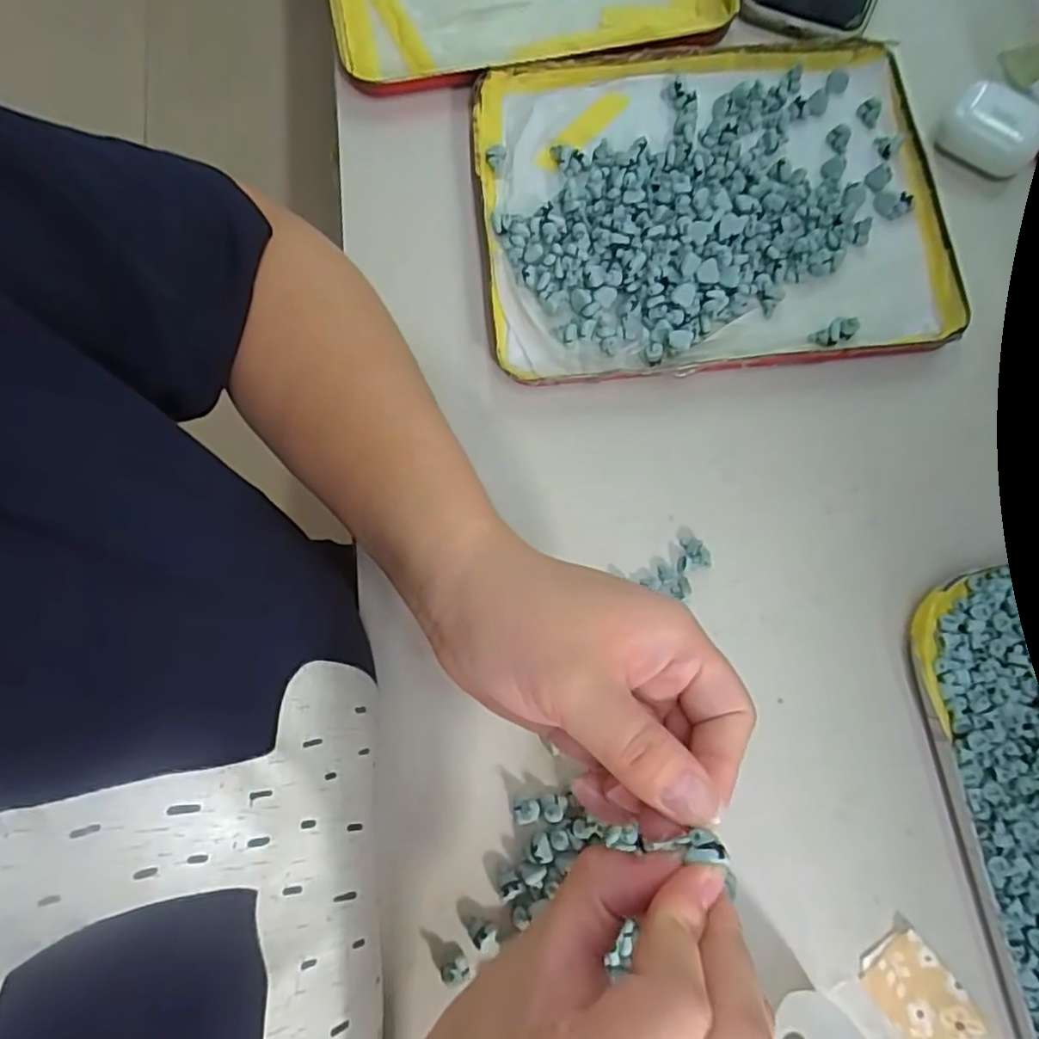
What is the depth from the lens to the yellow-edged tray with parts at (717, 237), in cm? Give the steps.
Edge pixels: (482, 234), (939, 193)
Physical size across the line of sight ≈ 25.1 cm
Size in the image = √((939 − 482)² + (234 − 193)²) = 459 px
Focal length ≈ 640 px
Depth = focal length × physical size / size in the image = 640 × 25.1 / 459 = 35.0 cm
